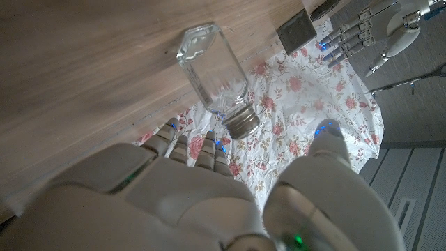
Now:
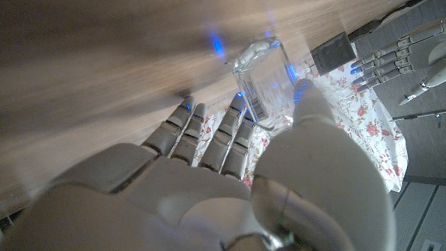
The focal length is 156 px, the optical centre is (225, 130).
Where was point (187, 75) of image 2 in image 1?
[123, 69]
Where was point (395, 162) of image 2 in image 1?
[372, 132]
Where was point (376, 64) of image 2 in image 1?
[343, 39]
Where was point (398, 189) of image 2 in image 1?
[376, 156]
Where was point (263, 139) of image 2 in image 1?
hidden
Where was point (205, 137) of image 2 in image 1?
[188, 128]
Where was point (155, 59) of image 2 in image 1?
[65, 57]
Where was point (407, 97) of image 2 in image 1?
[371, 69]
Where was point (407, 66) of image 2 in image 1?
[369, 38]
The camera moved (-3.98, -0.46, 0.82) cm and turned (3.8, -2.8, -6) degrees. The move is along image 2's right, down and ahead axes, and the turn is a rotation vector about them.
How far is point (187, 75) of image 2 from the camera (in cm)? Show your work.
Match in image 1: (123, 69)
Lens distortion: small
Corrected for the turn = (123, 69) rotated by (-3.8, 2.8, 6) degrees = (142, 73)
Shift in x = 142 - 187 = -45 px
Pixels from centre = 142 - 225 = -83 px
Depth = (focal length * move right - pixels from centre * move ahead) / shift = (156 * (-3.98) - (-83) * 0.82) / (-45) = (-620.88 - (-68.06)) / (-45) = -552.82 / (-45) = 12.3 cm
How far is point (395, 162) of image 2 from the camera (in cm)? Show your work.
Match in image 1: (372, 132)
Lens distortion: small
Corrected for the turn = (372, 132) rotated by (-3.8, 2.8, 6) degrees = (386, 159)
Shift in x = 386 - 395 = -9 px, too small to triangulate
Depth by eye ~ 93.8 cm
